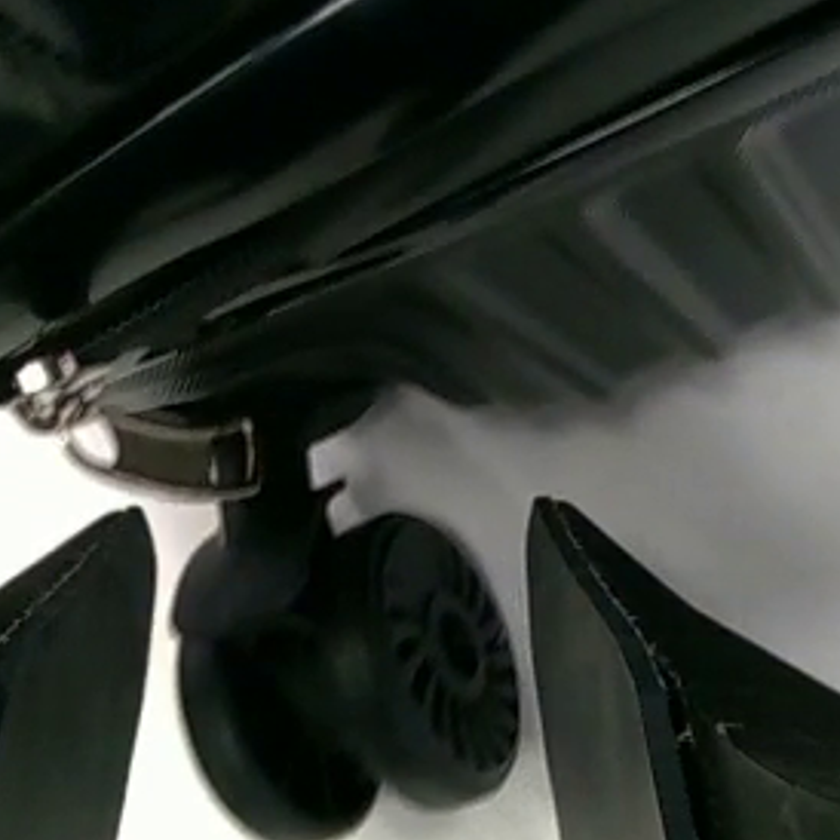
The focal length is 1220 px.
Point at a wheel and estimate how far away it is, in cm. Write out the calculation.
Pixel: (439, 721)
Edge pixels: (386, 516), (459, 804)
Size in the image = √((459 − 386)² + (804 − 516)²) = 297 px
Actual size ≈ 5.1 cm
Distance = focal length × actual size ÷ size in the image = 1220 × 5.1 ÷ 297 = 20.9 cm
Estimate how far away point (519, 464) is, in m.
0.23
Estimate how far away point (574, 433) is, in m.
0.23
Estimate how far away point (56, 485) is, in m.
0.30
